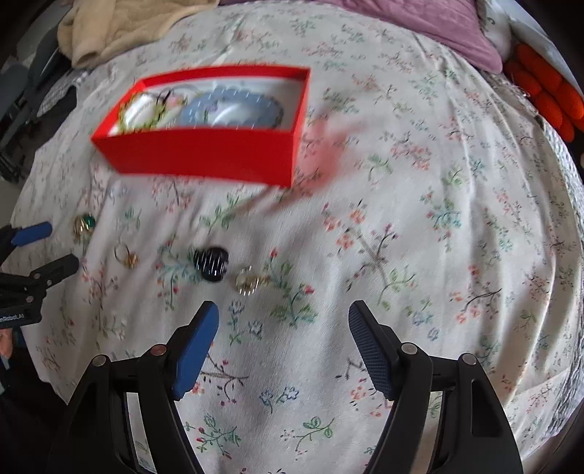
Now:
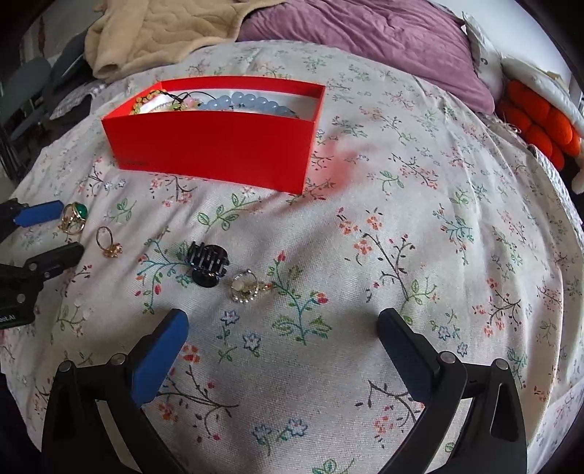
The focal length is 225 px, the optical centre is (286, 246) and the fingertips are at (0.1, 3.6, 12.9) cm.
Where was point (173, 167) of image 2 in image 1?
[169, 170]
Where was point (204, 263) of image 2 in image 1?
[207, 266]
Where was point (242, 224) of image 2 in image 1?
[239, 223]
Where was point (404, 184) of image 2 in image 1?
[393, 168]
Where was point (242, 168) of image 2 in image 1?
[233, 170]
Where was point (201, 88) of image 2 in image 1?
[183, 81]
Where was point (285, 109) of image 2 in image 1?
[270, 101]
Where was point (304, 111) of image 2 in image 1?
[289, 99]
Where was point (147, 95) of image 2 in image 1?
[130, 99]
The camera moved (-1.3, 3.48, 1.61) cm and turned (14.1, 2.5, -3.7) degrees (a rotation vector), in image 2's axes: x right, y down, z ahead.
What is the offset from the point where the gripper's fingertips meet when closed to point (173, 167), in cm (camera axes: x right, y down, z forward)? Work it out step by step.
Match in image 1: (169, 170)
Lens distortion: significant, but it mostly cancels in the depth
Corrected for the turn = (169, 170) rotated by (-14.1, -2.5, 3.7) degrees = (166, 220)
Disparity in y = 220 - 167 = 53 px
Pixels from centre = 220 - 246 = -26 px
Depth = (focal length * move down - pixels from centre * move ahead) / disparity = (225 * 3.48 - (-26) * 1.61) / 53 = (783 - (-41.86)) / 53 = 824.86 / 53 = 15.6 cm
Right of the camera ≈ -9.1 cm
Down from the camera ≈ -6.4 cm
From the fingertips = (right, down, depth) - fingertips = (-9.1, -6.4, 15.6) - (0.1, 3.6, 12.9) = (-9.2, -10.0, 2.7) cm
Between the fingers? no
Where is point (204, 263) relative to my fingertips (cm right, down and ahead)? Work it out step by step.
Match in image 1: (207, 266)
Lens distortion: small
Corrected for the turn = (207, 266) rotated by (-14.1, -2.5, 3.7) degrees = (188, 319)
Disparity in y = 319 - 263 = 56 px
Pixels from centre = 319 - 246 = 73 px
Depth = (focal length * move down - pixels from centre * move ahead) / disparity = (225 * 3.48 - 73 * 1.61) / 56 = (783 - 117.53) / 56 = 665.47 / 56 = 11.9 cm
Right of the camera ≈ -4.6 cm
Down from the camera ≈ 1.0 cm
From the fingertips = (right, down, depth) - fingertips = (-4.6, 1.0, 11.9) - (0.1, 3.6, 12.9) = (-4.7, -2.6, -1.0) cm
Between the fingers? no
